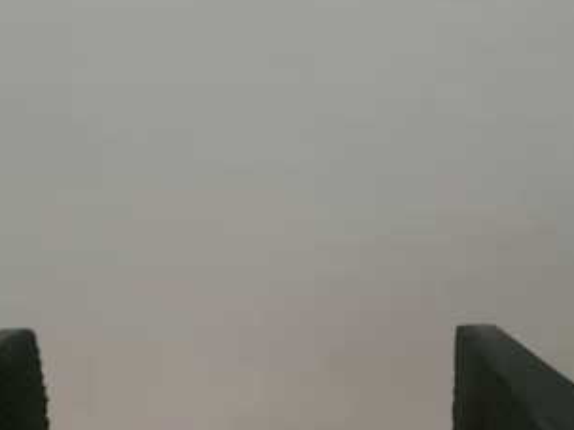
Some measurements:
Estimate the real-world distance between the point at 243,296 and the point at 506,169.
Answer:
It's about 0.165 meters.
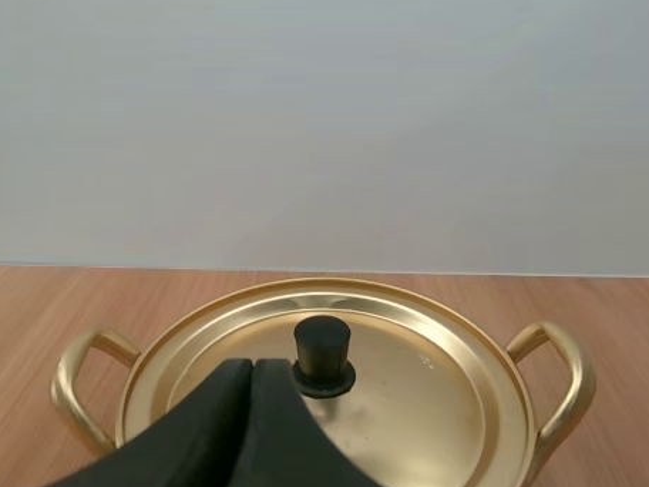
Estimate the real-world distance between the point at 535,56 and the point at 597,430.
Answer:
It's about 0.236 meters.
